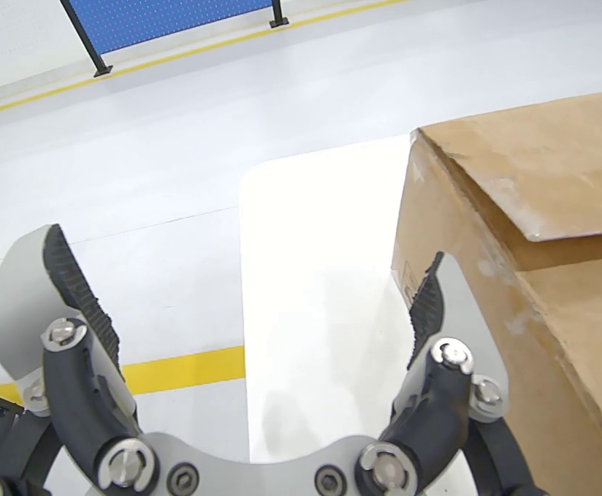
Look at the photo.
(1) what depth is the pale floor at x=164, y=151 at
(Unit: centimeters) No need to be exact. Tell me briefly.
Solution: 164 centimeters from the camera.
(2) distance from camera to pixel x=83, y=126 (centimeters)? No need to be exact. Tell me briefly.
Solution: Close to 189 centimeters.
(3) Do you think pixel x=147, y=68 or pixel x=267, y=259 is closer to the camera? Tell me briefly.
Solution: I'd say pixel x=267, y=259.
(4) How far off is pixel x=225, y=302 from whoever took this picture (centimeters)? No need to be exact. Tell me briefly.
Solution: Roughly 112 centimeters from the viewpoint.
